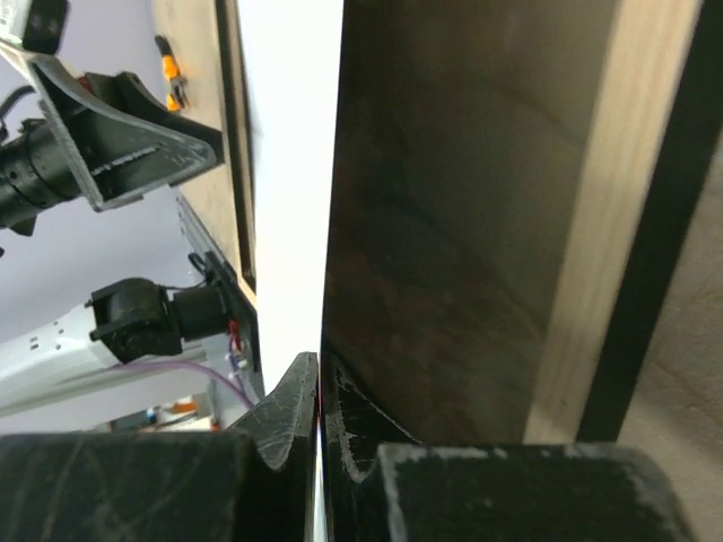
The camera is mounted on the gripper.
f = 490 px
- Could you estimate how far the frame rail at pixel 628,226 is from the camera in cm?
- ~12.8cm
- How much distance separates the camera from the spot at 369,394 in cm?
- ~29.0cm
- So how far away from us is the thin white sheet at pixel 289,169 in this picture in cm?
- ~27.6cm
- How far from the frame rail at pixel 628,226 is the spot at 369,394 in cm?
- ~19.3cm
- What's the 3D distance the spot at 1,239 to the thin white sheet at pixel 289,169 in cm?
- ~65.4cm
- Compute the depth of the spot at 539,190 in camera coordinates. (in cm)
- ~15.0cm
